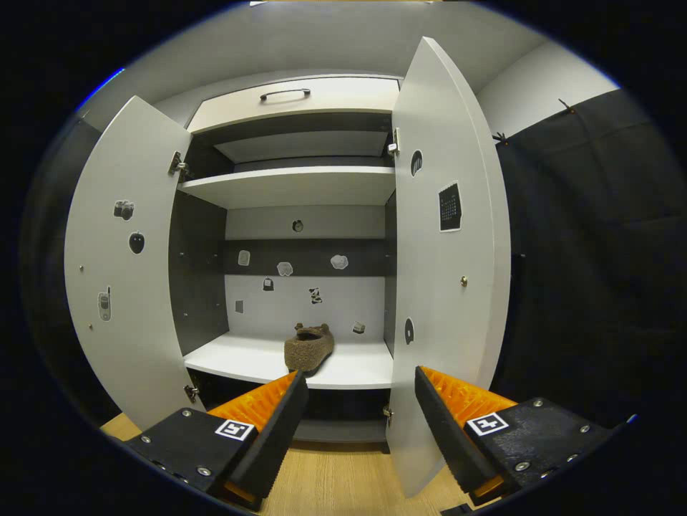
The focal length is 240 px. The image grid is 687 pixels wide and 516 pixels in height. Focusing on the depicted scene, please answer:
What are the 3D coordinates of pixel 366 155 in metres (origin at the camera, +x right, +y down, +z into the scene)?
(0.071, -0.388, 0.687)

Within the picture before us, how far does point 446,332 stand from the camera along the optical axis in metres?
0.185

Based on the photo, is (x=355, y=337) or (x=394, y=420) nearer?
(x=394, y=420)

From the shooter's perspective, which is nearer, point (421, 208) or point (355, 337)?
point (421, 208)

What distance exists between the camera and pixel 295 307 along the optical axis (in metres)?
0.690

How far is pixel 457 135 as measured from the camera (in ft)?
0.507

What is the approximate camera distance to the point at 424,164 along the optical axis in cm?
24.6

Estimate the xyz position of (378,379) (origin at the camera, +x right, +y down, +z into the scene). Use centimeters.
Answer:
(6.9, 28.5, 40.8)

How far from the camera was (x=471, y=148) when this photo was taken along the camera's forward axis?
0.453ft

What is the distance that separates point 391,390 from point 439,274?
0.332 m

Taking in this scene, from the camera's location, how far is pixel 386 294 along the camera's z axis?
652 mm

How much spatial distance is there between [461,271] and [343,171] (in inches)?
14.48

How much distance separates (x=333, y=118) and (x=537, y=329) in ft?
3.632

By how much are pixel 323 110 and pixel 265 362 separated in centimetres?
67.5

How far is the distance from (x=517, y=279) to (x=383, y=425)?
2.739ft

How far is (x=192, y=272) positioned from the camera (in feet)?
1.697

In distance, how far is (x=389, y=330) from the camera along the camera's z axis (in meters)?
0.560

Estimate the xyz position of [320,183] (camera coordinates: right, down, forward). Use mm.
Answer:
(-57, -200, 516)

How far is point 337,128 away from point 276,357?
0.680 meters

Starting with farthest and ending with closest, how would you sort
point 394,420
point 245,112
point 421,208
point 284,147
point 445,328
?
point 284,147 > point 245,112 > point 394,420 > point 421,208 > point 445,328

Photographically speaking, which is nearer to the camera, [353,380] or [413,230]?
[413,230]

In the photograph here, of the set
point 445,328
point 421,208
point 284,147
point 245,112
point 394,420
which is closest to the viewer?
point 445,328

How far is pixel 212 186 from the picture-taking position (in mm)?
467
